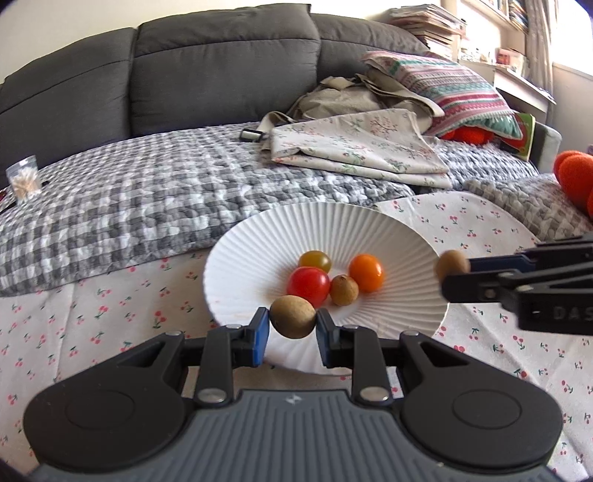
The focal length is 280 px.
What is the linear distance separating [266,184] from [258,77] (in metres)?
0.52

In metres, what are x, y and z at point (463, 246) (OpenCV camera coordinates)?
(0.223, -0.003, 0.309)

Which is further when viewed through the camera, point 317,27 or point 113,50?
point 317,27

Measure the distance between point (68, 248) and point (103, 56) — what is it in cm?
72.1

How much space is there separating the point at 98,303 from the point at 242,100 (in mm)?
646

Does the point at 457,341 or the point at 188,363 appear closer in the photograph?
the point at 188,363

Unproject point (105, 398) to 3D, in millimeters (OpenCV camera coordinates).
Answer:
(-47, 38, 50)

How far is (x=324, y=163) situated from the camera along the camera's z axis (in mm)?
383

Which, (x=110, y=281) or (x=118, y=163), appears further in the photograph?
(x=118, y=163)

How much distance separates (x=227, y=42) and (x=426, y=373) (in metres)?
0.89

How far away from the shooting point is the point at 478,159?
49.4 cm

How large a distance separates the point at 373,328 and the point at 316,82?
0.80m

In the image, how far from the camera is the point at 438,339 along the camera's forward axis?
212mm

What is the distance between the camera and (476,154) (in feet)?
1.68

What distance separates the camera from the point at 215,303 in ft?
0.66

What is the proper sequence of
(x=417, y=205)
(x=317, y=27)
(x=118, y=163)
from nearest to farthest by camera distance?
(x=417, y=205)
(x=118, y=163)
(x=317, y=27)

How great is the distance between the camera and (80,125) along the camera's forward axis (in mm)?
565

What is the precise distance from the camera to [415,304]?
0.21 metres

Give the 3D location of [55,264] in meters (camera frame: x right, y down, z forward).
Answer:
(-0.294, 0.020, 0.249)

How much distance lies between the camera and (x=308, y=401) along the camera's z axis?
6.1 cm

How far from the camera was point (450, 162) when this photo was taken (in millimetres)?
456

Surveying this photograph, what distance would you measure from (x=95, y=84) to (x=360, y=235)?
84.9 cm

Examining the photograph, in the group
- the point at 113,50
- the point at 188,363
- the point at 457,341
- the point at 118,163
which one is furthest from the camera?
the point at 113,50
